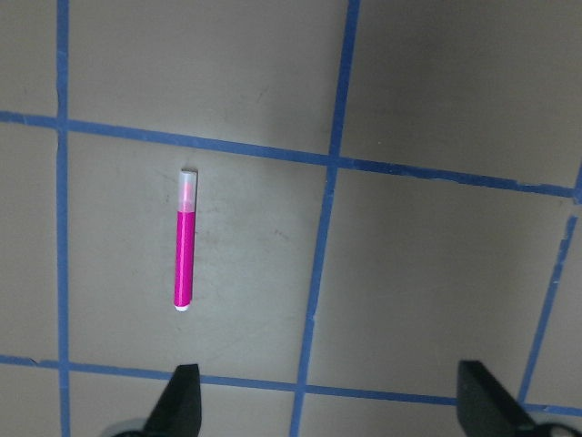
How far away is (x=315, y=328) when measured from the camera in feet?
1.419

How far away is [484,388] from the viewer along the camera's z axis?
124mm

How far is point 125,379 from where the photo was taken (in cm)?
43.9

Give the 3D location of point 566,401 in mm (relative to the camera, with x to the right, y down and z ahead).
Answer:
(304, 201, 467)

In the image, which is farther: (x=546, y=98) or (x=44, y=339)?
(x=44, y=339)

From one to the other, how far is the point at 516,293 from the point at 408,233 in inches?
5.27

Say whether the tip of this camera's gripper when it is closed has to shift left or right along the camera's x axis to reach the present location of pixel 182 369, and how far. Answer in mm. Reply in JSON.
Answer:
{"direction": "left", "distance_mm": 50}

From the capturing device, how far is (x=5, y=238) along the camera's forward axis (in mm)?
395

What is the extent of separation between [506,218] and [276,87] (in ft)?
0.831

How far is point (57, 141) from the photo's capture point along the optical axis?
375mm

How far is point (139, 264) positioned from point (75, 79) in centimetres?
17.4

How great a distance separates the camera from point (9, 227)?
393 millimetres

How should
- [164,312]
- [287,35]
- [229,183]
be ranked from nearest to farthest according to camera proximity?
[287,35]
[229,183]
[164,312]

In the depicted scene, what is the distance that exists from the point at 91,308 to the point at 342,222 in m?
0.261

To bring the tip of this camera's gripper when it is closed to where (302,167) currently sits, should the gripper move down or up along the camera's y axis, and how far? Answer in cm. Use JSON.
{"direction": "up", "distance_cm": 10.7}

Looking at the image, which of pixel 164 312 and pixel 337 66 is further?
pixel 164 312

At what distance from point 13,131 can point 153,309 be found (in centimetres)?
20.5

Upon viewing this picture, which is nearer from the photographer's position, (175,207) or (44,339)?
(175,207)

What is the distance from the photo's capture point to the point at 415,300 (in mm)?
429

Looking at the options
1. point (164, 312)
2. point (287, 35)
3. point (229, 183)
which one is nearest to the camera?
point (287, 35)

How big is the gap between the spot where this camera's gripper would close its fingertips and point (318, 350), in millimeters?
291

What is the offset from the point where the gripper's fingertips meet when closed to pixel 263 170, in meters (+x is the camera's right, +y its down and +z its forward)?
(-0.040, -0.103, 0.229)

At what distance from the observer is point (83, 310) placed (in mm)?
417

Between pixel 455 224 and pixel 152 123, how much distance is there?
0.299 m

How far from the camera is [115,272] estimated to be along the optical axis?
0.408 meters

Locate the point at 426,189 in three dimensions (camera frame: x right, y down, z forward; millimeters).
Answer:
(126, -29, 400)

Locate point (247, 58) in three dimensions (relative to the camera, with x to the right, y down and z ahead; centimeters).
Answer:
(-3.9, -14.0, 36.5)
